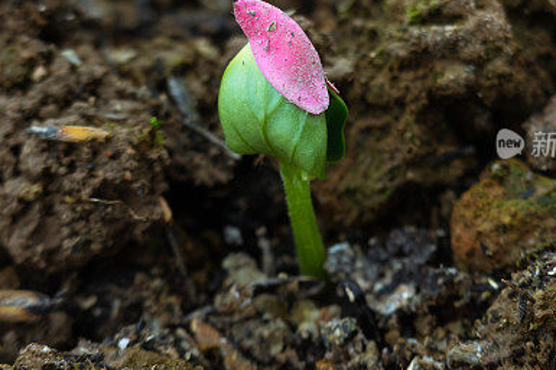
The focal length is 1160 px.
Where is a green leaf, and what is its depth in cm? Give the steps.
Pixel: (269, 120)
Edge pixels: (223, 77), (324, 172)
Apparent size = sqrt((324 - 223)^2 + (172 - 77)^2) = 139 px
Real size ≈ 1.9 cm
Depth = focal length * real size / apparent size = 1160 * 1.9 / 139 = 15.9 cm
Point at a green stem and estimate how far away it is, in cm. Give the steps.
Pixel: (303, 221)
Edge pixels: (286, 164), (316, 278)
Apparent size = sqrt((316 - 286)^2 + (278 - 164)^2) = 118 px
Real size ≈ 1.8 cm
Depth = focal length * real size / apparent size = 1160 * 1.8 / 118 = 17.7 cm
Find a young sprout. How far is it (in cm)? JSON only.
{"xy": [285, 114], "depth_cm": 15.6}
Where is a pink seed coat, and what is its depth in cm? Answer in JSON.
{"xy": [283, 54], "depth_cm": 15.4}
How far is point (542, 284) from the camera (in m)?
0.163
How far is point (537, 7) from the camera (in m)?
0.192
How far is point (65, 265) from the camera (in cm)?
17.5
